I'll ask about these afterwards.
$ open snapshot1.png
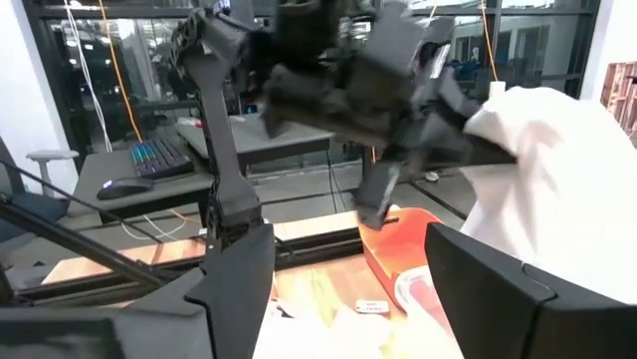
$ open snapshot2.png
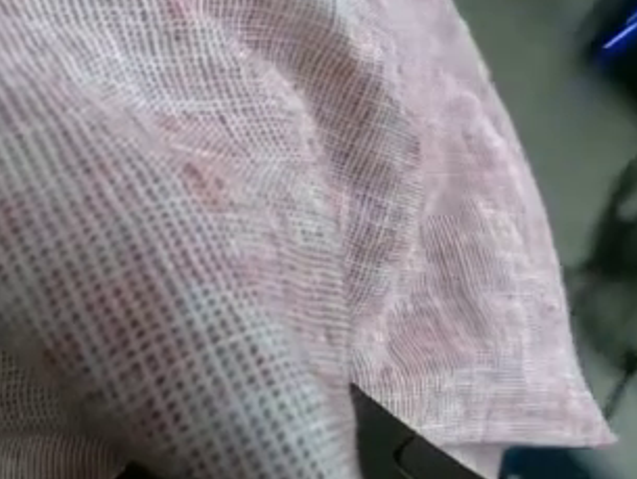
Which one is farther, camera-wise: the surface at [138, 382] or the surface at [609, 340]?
As for the surface at [138, 382] and the surface at [609, 340], the farther away is the surface at [609, 340].
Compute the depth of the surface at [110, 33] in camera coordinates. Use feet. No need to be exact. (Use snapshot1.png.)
The depth of the surface at [110, 33] is 10 feet.
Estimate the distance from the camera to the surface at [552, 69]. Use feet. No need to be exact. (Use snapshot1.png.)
The camera sees the surface at [552, 69] at a depth of 13 feet.
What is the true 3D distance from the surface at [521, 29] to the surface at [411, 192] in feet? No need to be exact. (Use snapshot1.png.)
Measured in 3D, the distance from the surface at [521, 29] to the surface at [411, 192] is 8 feet.
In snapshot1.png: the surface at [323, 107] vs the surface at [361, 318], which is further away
In terms of distance to the camera, between the surface at [323, 107] and the surface at [361, 318] the larger belongs to the surface at [361, 318].
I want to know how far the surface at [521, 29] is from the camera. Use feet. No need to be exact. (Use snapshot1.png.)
Measured from the camera, the surface at [521, 29] is 12 feet away.
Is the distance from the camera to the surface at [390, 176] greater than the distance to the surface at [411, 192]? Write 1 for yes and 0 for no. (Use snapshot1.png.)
0
